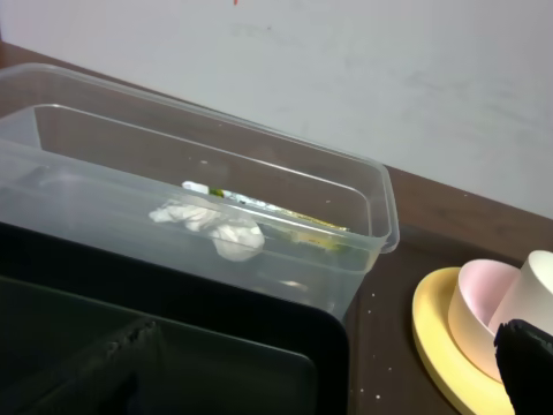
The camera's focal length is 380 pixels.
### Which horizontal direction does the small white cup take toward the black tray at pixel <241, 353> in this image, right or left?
left

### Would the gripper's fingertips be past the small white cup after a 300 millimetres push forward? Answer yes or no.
yes

